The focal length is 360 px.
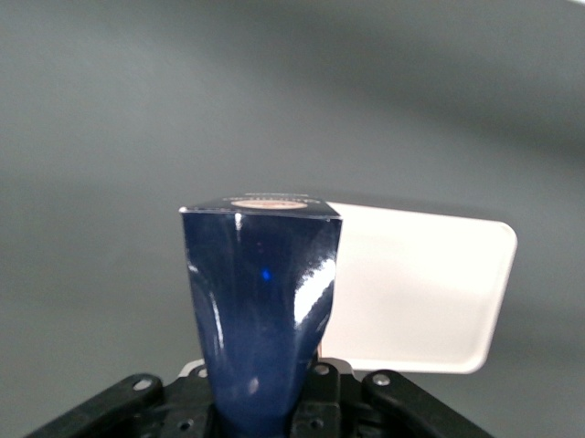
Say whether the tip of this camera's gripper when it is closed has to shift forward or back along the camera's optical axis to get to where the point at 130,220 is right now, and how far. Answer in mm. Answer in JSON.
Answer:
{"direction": "forward", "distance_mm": 264}

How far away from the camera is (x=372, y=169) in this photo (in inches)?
18.26

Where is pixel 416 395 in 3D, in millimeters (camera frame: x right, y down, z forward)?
(35, 49, 101)

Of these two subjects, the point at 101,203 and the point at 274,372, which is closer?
the point at 274,372

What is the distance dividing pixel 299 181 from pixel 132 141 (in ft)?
0.66

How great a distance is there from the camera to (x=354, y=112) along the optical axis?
17.39 inches

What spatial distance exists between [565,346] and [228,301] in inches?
26.47

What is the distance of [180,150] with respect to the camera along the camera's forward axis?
419 millimetres

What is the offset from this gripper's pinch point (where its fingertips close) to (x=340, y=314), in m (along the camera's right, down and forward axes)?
(0.077, 0.077, 0.342)

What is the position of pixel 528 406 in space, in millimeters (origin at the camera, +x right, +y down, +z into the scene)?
(381, 298, 575)

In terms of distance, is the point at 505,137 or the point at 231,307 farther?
the point at 505,137

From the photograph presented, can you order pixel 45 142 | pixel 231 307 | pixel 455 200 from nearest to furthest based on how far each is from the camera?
pixel 231 307 < pixel 45 142 < pixel 455 200

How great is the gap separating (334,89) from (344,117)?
0.04m

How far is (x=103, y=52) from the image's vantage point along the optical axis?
38.6 cm

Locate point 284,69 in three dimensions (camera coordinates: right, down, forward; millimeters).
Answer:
(-12, -182, 417)

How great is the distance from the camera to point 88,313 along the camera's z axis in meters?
0.44

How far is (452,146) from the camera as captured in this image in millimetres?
476

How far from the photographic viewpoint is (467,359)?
1.783 feet

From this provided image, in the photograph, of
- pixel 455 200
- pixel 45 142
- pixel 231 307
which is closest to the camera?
pixel 231 307

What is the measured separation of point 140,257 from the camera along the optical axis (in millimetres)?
438

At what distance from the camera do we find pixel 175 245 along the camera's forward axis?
1.450 feet

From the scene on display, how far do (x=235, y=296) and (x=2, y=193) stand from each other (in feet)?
1.47

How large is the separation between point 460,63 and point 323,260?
18.12 inches

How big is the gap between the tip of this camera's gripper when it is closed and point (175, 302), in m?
0.33

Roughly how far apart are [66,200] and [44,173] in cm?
3.6

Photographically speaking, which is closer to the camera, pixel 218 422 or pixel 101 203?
pixel 218 422

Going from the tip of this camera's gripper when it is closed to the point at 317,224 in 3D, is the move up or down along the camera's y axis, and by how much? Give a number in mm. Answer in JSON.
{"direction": "up", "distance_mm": 52}
